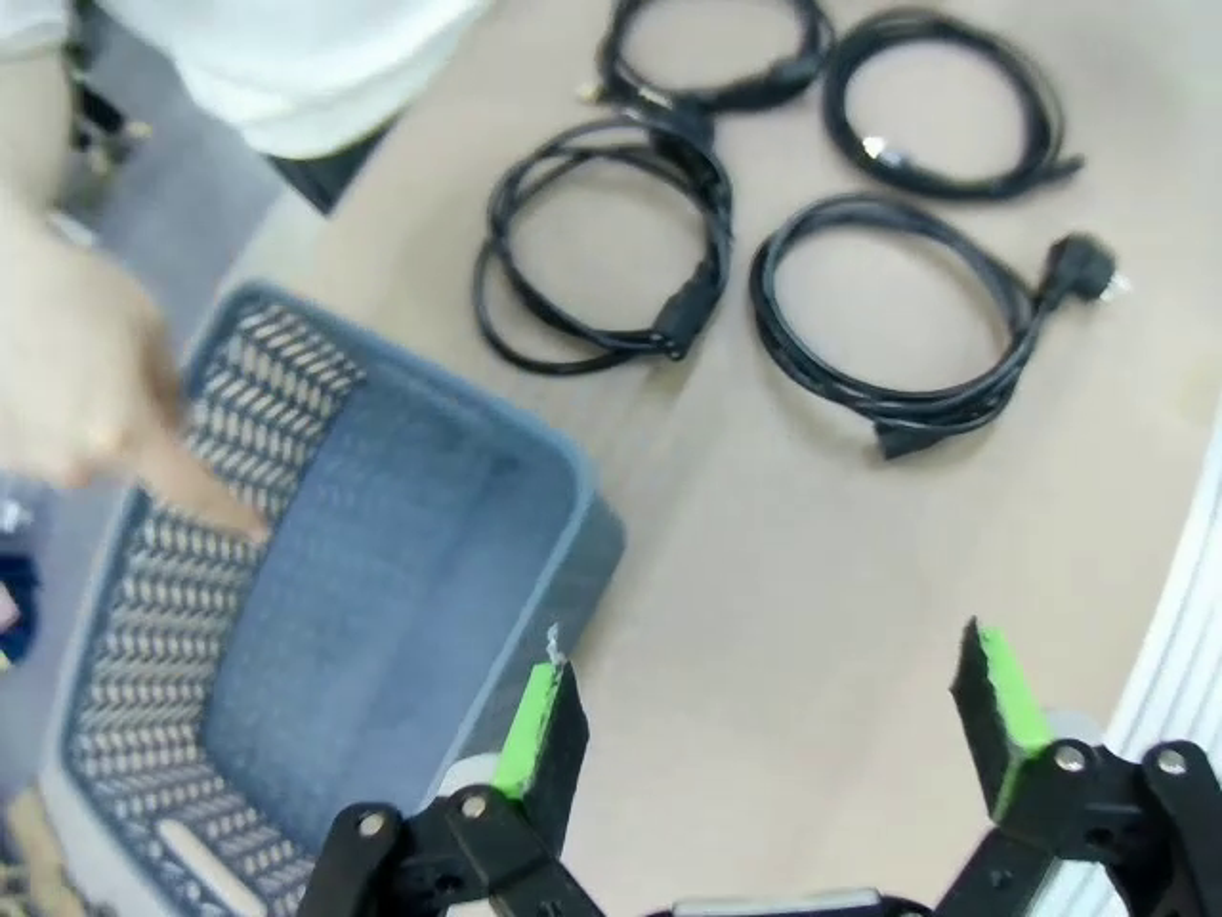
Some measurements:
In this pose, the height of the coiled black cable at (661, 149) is 0.04 metres.
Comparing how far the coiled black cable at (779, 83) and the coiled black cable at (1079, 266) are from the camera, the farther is the coiled black cable at (779, 83).
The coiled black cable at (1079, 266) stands 0.03 metres high.
